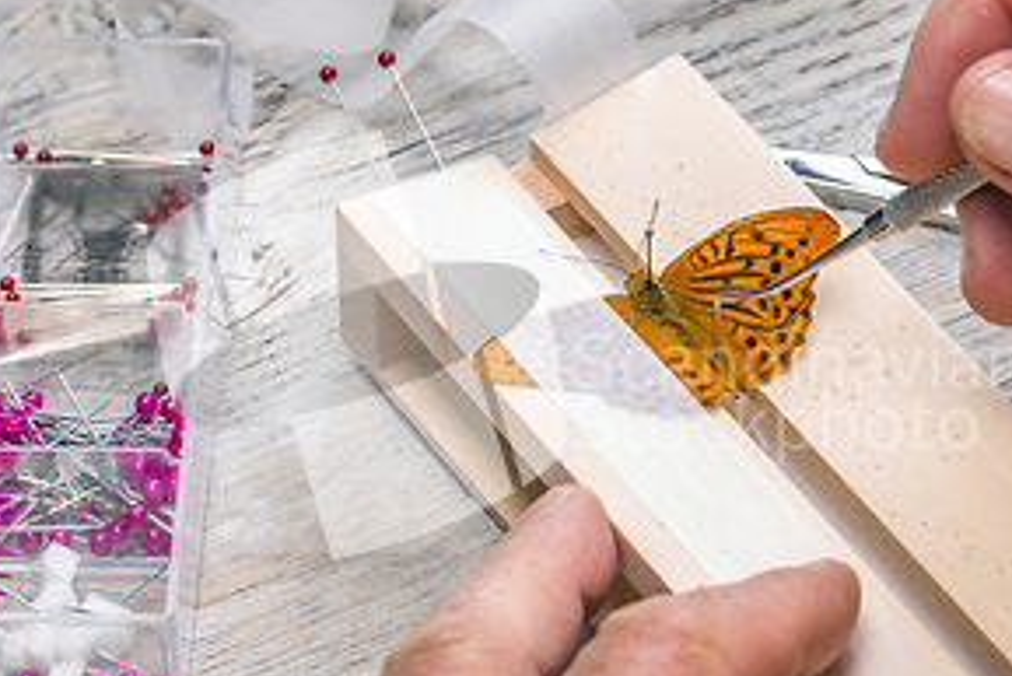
distance camera the butterfly @ (691, 313)
Measure in centimeters. Return JSON. Answer: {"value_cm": 43.1}
distance camera the wooden spreading board @ (908, 513)
Measure in centimeters. Return JSON. Answer: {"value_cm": 40.8}
Before I go further, how long is the butterfly @ (691, 313) in centimeters? Return JSON. Answer: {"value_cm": 7.0}
